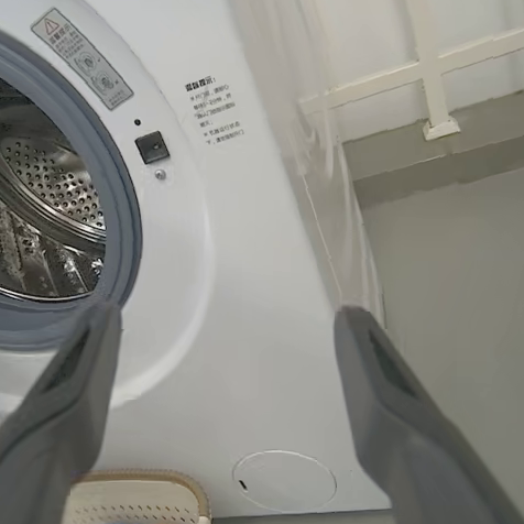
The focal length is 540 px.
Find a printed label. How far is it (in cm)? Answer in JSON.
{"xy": [52, 26], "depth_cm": 35.5}
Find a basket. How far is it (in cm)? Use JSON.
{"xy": [116, 498], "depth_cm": 56.8}
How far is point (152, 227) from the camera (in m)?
0.423
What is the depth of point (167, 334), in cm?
47.4
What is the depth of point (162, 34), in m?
0.333
